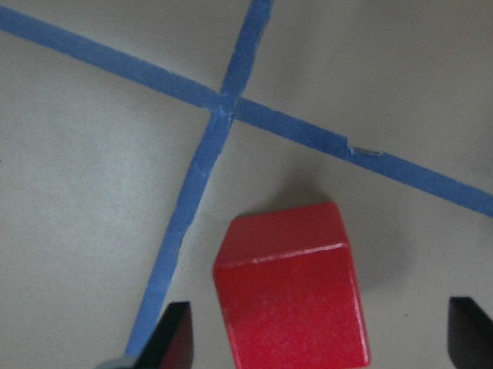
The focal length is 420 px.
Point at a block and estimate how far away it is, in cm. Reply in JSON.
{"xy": [291, 298], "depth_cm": 14.6}
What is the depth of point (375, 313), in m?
0.201
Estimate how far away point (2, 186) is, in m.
0.191
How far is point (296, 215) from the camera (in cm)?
18.1
